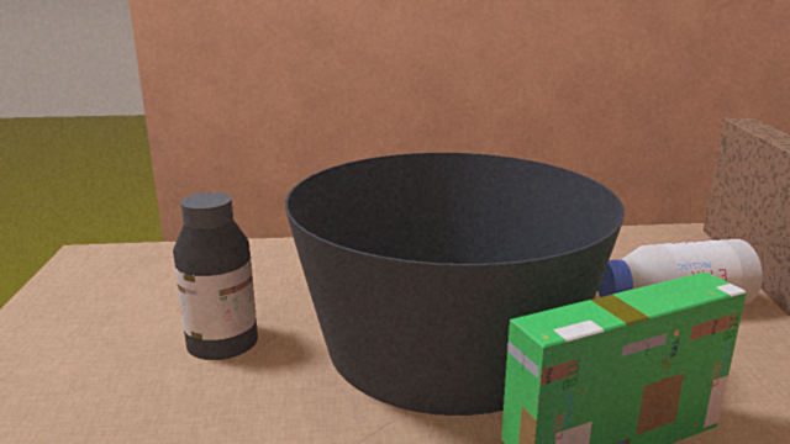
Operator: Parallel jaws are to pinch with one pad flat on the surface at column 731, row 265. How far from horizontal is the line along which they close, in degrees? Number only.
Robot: 39
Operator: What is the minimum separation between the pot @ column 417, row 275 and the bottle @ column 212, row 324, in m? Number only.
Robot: 0.032
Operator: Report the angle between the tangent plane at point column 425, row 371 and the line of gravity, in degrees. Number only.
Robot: 12
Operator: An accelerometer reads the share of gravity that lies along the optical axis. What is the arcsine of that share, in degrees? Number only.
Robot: 21
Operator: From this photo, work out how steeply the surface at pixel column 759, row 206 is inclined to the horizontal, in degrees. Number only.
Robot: 90
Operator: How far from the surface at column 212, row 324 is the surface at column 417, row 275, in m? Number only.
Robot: 0.158
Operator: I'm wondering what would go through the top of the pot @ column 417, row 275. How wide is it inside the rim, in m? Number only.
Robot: 0.197
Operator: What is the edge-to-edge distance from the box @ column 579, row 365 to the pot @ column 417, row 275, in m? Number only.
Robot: 0.016
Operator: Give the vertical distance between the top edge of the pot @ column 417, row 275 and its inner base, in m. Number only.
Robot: 0.096
